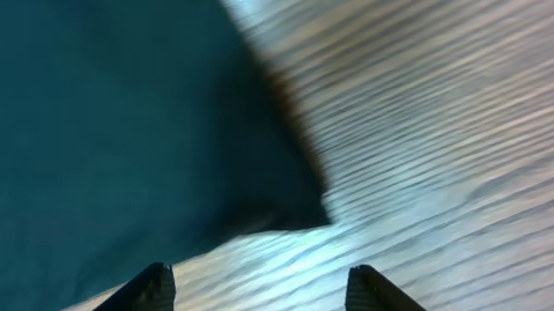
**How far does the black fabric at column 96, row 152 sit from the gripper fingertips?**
My estimate: 9.5 cm.

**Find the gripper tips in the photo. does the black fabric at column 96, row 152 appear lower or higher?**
The black fabric at column 96, row 152 is higher in the photo.

